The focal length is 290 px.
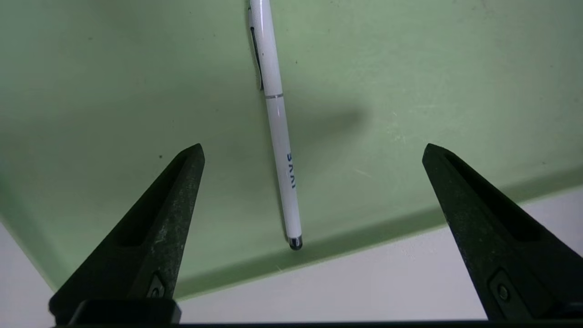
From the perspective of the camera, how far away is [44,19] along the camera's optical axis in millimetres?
138

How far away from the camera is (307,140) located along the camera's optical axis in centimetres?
16.3

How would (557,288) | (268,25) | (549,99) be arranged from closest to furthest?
(557,288)
(268,25)
(549,99)

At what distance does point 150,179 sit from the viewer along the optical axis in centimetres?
16.6

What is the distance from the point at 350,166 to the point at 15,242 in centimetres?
20.6

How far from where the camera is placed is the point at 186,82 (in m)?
0.15

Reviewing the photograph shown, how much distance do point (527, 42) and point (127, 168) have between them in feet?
0.74

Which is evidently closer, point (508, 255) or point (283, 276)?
point (508, 255)

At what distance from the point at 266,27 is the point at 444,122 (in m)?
0.11

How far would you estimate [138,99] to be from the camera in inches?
5.98

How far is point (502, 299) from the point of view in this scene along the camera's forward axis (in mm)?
76

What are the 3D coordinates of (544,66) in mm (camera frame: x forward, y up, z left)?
(156, 51, -137)

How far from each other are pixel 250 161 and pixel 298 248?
2.49 inches

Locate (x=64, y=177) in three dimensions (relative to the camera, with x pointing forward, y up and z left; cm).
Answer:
(16.4, -0.9, 12.6)

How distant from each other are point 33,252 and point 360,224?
0.20 meters

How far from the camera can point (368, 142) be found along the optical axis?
16.5cm

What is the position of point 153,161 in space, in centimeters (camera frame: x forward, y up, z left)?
(16.3, 0.0, 7.5)

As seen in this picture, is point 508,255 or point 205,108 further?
point 205,108

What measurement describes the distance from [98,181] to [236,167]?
7.9 cm

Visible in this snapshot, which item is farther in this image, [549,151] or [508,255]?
[549,151]

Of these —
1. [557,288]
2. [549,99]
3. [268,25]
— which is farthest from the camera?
[549,99]

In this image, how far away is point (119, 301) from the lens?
61 millimetres

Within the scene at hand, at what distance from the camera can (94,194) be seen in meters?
0.17
